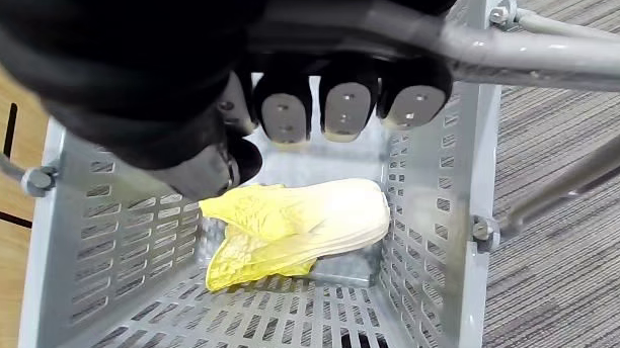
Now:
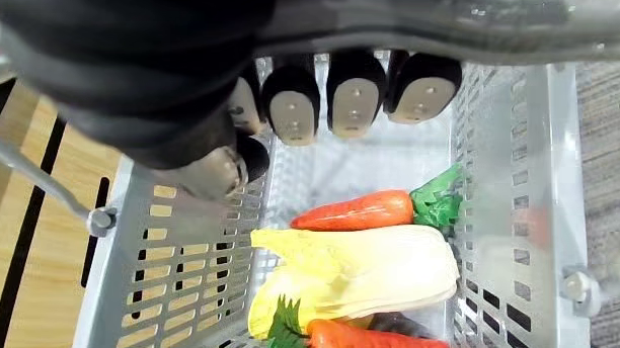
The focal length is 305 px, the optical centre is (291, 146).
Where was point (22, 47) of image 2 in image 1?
on the gripper
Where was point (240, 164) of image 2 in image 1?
on the gripper
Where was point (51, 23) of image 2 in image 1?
on the gripper
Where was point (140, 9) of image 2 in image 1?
on the gripper
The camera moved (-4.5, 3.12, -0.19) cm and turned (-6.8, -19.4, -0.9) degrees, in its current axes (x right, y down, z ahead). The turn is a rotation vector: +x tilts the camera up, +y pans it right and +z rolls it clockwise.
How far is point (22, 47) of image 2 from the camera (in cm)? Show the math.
In image 1: it moves with the camera, so can't triangulate
Estimated depth ~ 4.8 cm
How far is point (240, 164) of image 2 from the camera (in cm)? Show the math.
In image 1: it moves with the camera, so can't triangulate
Estimated depth ~ 10.0 cm
